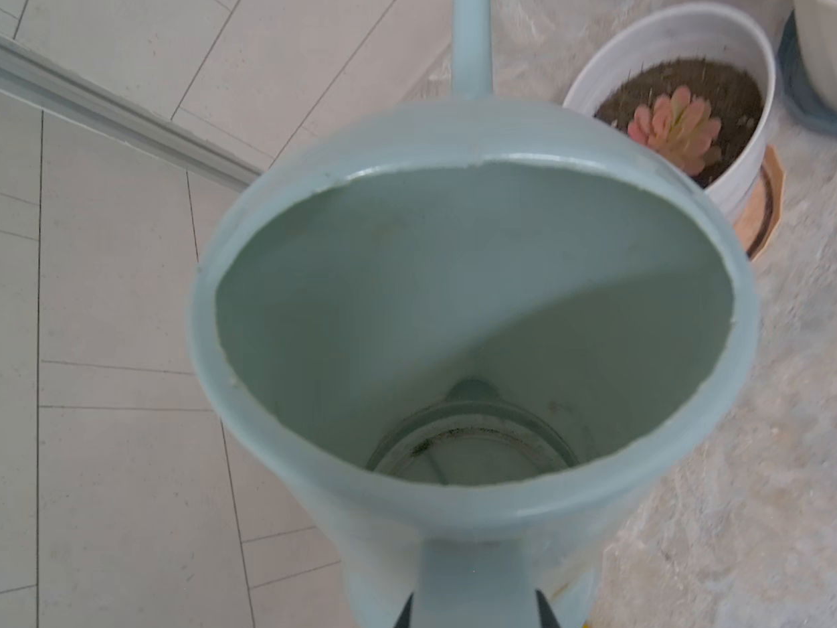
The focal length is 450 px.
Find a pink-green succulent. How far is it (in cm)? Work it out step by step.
Location: (676, 126)
Opposite edges: (650, 107), (720, 151)
Size in the image = sqrt((720 - 650)^2 + (151 - 107)^2) = 83 px
Physical size ≈ 5.3 cm
Depth = focal length * physical size / size in the image = 450 * 5.3 / 83 = 28.7 cm
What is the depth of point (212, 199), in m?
0.540
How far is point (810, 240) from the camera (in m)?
0.328
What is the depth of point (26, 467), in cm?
29.9
